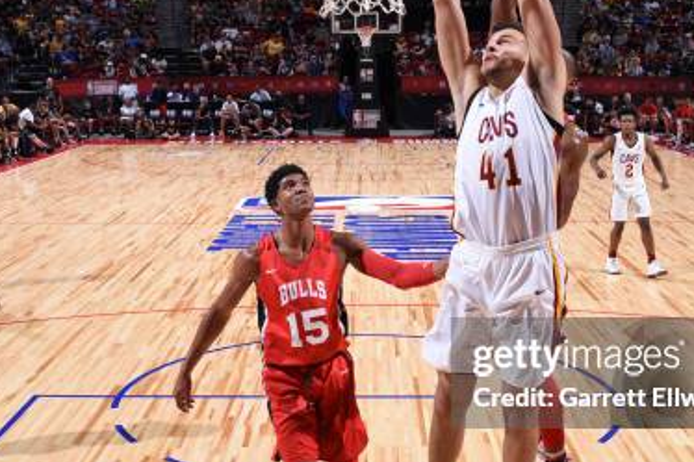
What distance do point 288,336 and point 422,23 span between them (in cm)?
2488

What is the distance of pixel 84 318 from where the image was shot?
8.35m

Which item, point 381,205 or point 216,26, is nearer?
point 381,205

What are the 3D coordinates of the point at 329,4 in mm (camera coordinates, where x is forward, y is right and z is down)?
(10218, -180, -2311)

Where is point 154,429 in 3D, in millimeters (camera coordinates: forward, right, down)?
(5832, -1127, 1165)

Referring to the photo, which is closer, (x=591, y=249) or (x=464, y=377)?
(x=464, y=377)

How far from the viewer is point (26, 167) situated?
62.2 feet

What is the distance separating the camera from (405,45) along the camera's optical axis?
26.6 m

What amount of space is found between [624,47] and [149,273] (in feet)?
64.8

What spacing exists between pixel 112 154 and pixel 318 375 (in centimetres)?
1807

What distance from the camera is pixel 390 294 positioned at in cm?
922

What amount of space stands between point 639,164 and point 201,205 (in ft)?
22.5

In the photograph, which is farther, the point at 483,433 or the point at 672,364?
the point at 672,364

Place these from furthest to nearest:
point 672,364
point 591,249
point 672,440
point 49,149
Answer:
point 49,149 > point 591,249 > point 672,364 > point 672,440

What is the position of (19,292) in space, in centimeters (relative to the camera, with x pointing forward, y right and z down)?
(924, -304, 57)

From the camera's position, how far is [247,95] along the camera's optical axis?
24968 millimetres

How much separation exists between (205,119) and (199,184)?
838 cm

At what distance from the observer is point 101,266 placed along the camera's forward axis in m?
10.4

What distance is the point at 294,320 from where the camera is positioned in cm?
383

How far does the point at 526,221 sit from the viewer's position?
3783 millimetres

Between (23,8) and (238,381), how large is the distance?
24.1 meters

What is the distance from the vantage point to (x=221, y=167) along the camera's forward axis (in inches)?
735

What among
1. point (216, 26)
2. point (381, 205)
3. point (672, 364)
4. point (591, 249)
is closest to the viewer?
point (672, 364)
